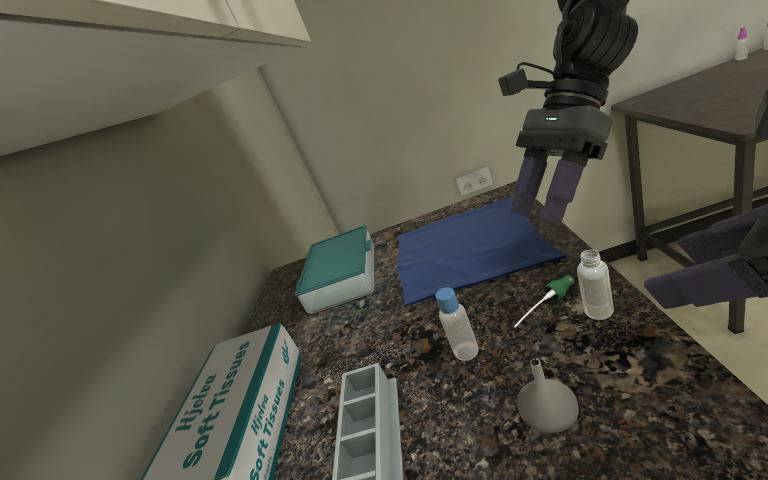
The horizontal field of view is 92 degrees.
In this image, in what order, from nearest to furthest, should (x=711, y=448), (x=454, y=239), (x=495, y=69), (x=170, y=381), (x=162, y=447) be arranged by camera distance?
(x=711, y=448) → (x=162, y=447) → (x=170, y=381) → (x=454, y=239) → (x=495, y=69)

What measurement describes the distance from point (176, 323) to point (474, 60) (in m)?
1.34

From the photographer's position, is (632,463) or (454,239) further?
(454,239)

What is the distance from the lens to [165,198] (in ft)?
2.15

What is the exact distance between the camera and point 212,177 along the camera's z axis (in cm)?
83.1

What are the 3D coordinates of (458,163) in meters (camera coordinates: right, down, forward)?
(0.319, -0.327, 1.594)

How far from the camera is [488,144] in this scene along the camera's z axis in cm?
156.1

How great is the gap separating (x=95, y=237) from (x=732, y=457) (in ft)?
2.31

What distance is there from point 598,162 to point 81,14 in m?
1.81

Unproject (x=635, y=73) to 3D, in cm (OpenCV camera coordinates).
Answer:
(98.0, -64.9, 145.3)

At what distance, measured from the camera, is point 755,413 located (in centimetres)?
30.3

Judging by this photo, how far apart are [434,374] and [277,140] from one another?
3.676 feet

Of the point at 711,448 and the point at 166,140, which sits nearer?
the point at 711,448

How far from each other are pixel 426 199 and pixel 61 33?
1542 millimetres

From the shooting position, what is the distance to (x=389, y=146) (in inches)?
61.21

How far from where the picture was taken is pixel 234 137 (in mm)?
1010

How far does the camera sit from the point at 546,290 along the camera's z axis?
49.5 cm

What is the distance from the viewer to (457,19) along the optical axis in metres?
1.36

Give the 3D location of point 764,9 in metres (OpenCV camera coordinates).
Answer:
(1.395, -0.845, 1.367)

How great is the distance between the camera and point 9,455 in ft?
1.10

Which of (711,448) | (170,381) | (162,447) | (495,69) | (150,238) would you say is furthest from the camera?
(495,69)

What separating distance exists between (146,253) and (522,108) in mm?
1419
